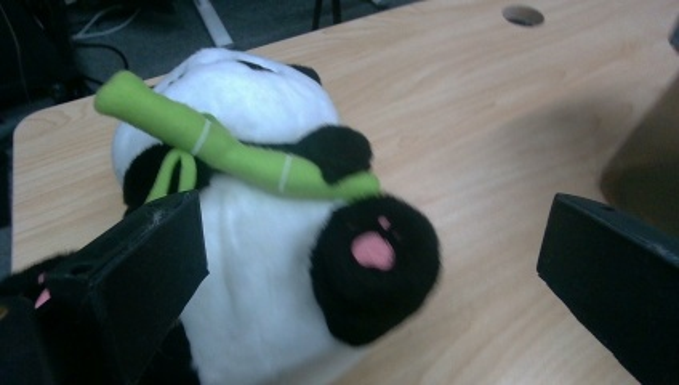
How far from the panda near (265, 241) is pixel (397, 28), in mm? Approximately 351 millimeters.
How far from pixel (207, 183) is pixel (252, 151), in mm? Approximately 25 millimeters.
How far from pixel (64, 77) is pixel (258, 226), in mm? Approximately 1467 millimeters.
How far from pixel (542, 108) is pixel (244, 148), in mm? Approximately 301 millimeters.
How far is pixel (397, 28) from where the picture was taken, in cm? Approximately 40.7 centimeters.
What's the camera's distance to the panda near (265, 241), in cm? Approximately 14.8 centimeters.
